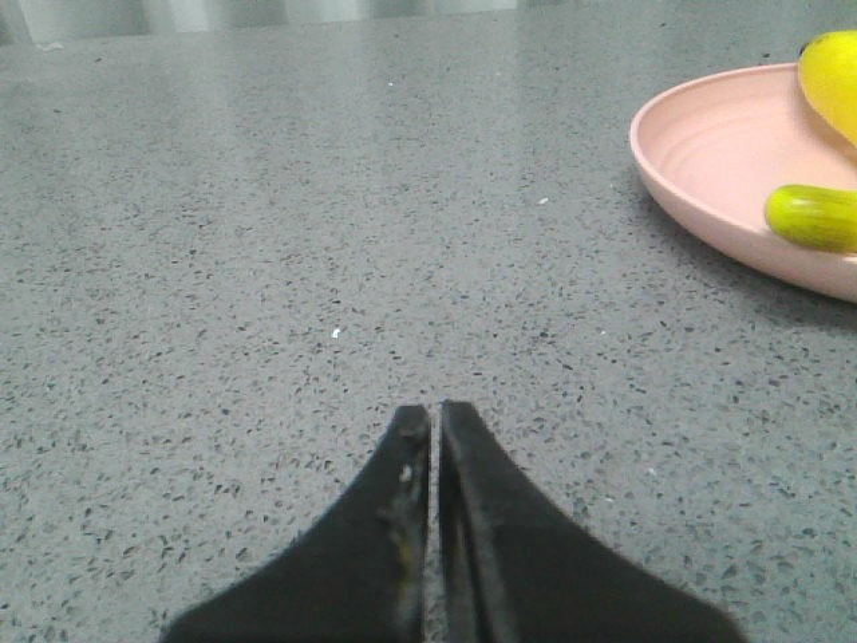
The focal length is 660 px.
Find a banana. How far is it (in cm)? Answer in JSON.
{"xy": [813, 216], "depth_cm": 18.3}
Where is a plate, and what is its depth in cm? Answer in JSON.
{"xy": [710, 149], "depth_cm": 30.6}
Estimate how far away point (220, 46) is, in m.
0.570
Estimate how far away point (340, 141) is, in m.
0.372
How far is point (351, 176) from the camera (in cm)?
33.1
